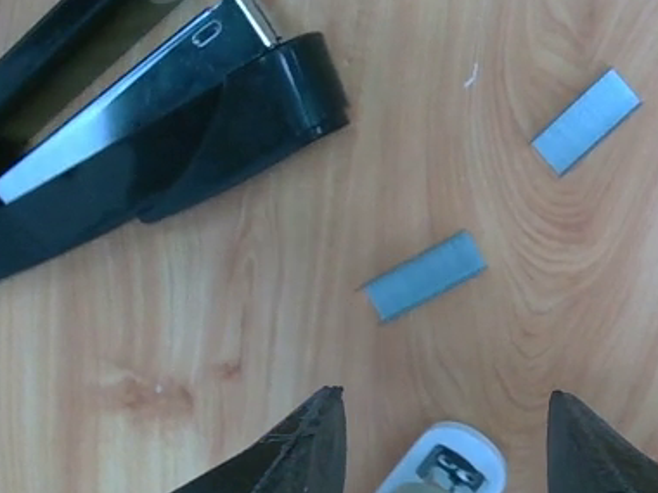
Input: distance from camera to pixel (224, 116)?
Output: 20.0 centimeters.
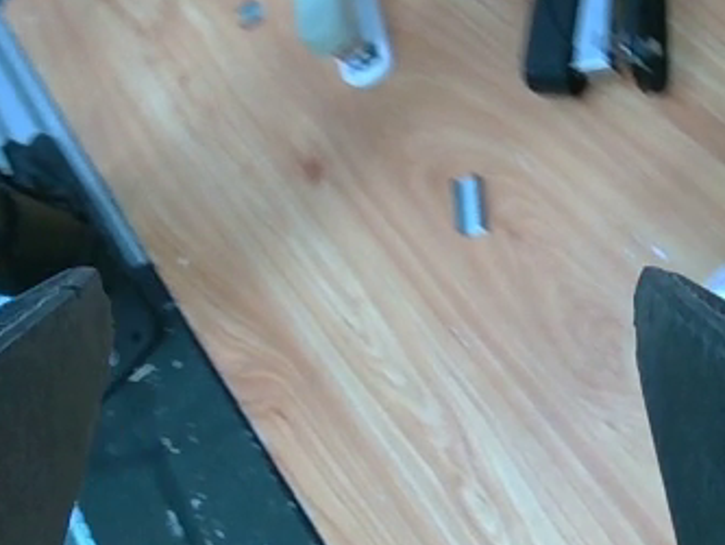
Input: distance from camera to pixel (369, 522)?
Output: 45.9 centimeters.
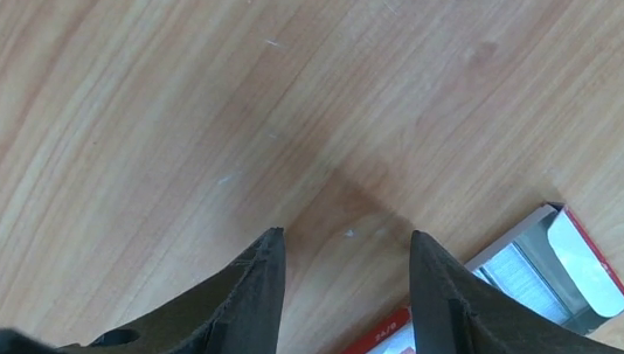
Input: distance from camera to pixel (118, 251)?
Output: 15.8 centimeters.
